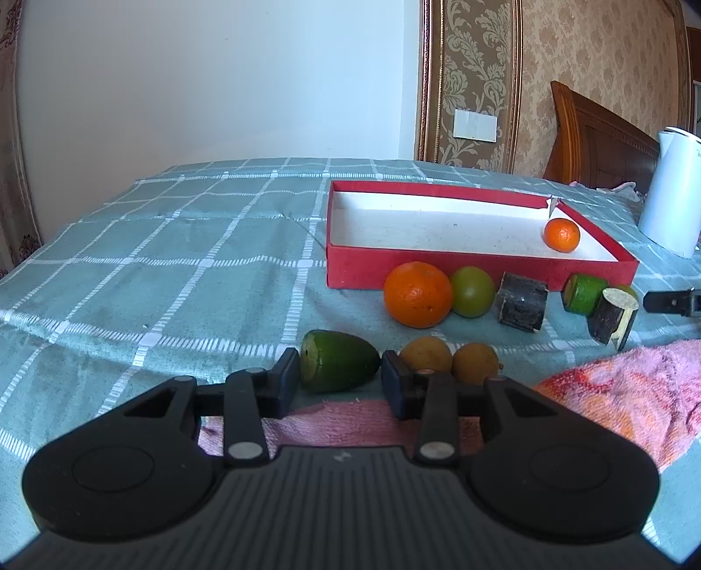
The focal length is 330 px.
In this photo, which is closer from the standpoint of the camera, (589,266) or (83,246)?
(589,266)

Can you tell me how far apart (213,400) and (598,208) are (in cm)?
74.6

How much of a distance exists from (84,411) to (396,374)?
160 millimetres

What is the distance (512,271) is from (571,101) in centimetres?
122.7

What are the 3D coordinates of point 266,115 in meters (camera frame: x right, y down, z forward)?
(-0.205, -0.439, 0.797)

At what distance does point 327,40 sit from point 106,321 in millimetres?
882

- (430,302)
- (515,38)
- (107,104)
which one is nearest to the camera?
(430,302)

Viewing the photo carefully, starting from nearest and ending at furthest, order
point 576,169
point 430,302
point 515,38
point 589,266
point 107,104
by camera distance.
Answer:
point 430,302 < point 589,266 < point 107,104 < point 515,38 < point 576,169

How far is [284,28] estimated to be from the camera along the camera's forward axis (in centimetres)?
68.3

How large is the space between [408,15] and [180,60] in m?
0.657

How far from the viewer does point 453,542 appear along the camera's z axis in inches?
1.41

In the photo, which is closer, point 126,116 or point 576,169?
point 126,116

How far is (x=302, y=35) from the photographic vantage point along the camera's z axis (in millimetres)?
705

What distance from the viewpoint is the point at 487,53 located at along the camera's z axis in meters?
0.764

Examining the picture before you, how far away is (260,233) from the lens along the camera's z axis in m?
0.319

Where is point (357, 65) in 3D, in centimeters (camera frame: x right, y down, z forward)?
(4.4, -59.8, 78.6)

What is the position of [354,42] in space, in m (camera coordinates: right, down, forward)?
(0.035, -0.662, 0.748)

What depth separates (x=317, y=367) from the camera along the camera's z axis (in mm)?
134

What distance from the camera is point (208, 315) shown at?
0.202 meters

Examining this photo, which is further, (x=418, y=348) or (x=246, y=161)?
(x=246, y=161)

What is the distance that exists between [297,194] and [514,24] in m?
1.007

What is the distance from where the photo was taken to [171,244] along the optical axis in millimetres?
294

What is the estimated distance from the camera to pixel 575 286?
202 mm
